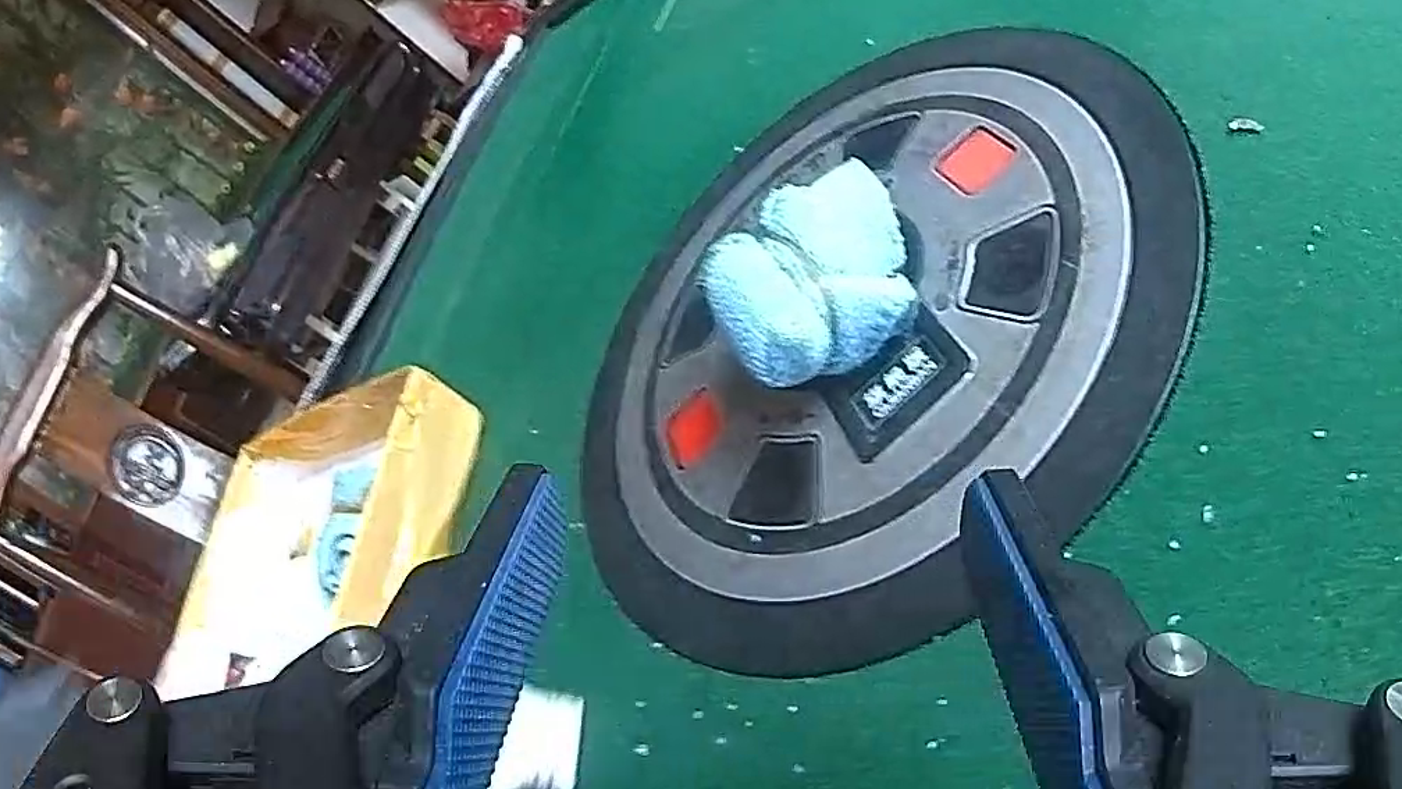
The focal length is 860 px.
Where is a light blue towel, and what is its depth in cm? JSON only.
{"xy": [811, 294], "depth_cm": 21.7}
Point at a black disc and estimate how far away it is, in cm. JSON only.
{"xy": [772, 532], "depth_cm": 22.3}
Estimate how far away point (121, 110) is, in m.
2.58
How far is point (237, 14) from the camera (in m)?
3.00
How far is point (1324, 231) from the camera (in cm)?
16.0
